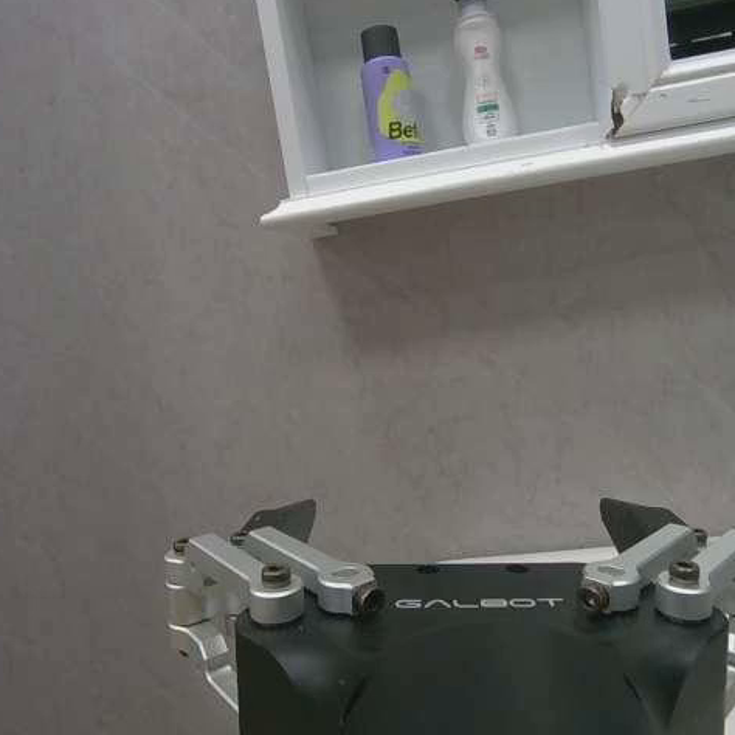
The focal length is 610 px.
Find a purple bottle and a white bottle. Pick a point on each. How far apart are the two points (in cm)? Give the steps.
Purple bottle: at (396, 126), depth ≈ 53.5 cm
White bottle: at (489, 113), depth ≈ 54.0 cm
Offset across the image ≈ 8.4 cm
Depth offset = 54.0 - 53.5 = 0.5 cm
Distance = √(offset across the image² + depth offset²) = √(8.4² + 0.5²) = 8.4 cm
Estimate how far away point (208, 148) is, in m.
0.64
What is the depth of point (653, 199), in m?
0.58
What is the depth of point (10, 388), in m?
0.71
